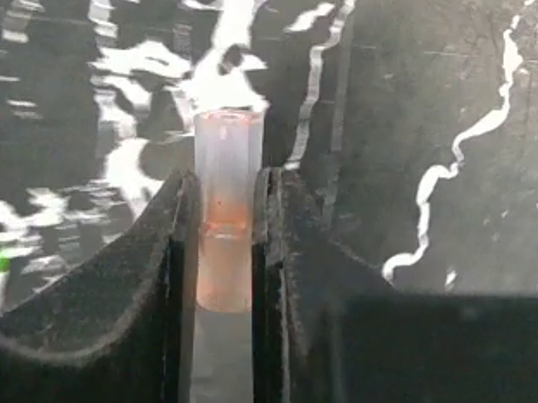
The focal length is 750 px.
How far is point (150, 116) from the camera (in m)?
0.193
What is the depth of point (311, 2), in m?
0.185
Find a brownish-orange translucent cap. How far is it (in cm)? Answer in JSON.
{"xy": [228, 126], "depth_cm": 14.1}
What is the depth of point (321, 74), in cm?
18.6
